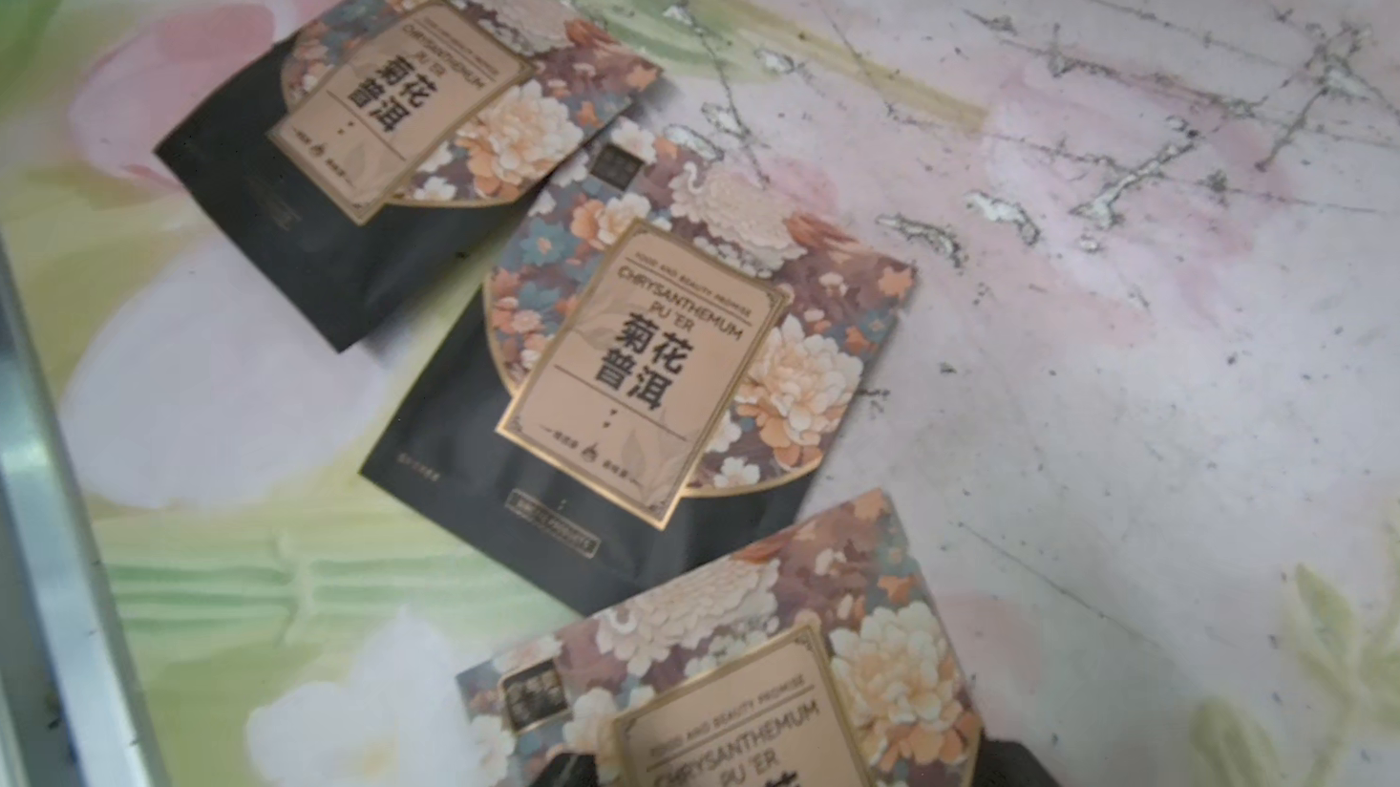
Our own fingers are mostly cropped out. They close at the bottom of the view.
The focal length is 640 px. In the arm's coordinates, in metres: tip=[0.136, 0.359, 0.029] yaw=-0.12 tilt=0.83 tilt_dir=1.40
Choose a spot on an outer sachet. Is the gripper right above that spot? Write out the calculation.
Outer sachet: pixel (391, 122)
Spot straight below the gripper: (783, 771)
Gap right in the picture ≈ -0.087 m
Gap up in the picture ≈ 0.118 m
Picture right, in the arm's axes = (cos(yaw), sin(yaw)) = (cos(-0.12), sin(-0.12)) = (0.993, -0.120)
Picture up, in the arm's axes = (-sin(yaw), cos(yaw)) = (0.120, 0.993)
Move = gap right × picture right + gap up × picture up = -0.087 × (0.993, -0.120) + 0.118 × (0.120, 0.993) = (-0.072, 0.128) m
Target = tip + move = (0.136, 0.359) + (-0.072, 0.128) = (0.064, 0.487) m
Length of the move = √((-0.072)² + 0.128²) = 0.147 m
Lined up (within 0.02 m)? 0.147 ≥ 0.02, so no
